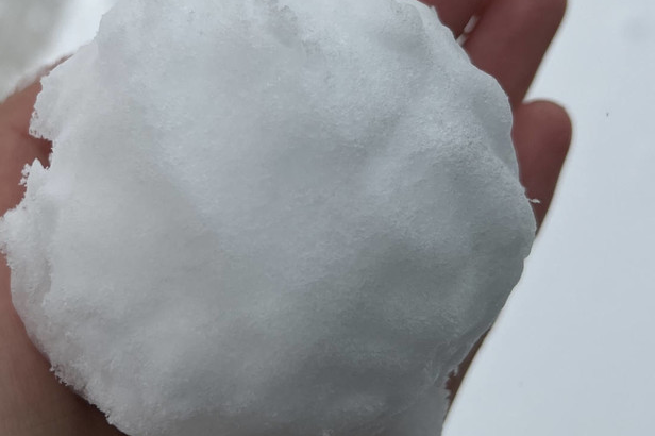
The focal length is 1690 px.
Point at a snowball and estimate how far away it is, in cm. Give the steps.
Location: (268, 217)
Edges: (5, 253), (518, 180)
Span in the image = √((518 - 5)² + (253 - 180)²) = 518 px
True span ≈ 8.8 cm
Distance from the camera = focal length × true span / span in the image = 1690 × 8.8 / 518 = 28.7 cm
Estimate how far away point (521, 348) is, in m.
0.409
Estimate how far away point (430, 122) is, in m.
0.289
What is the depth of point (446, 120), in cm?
29.0
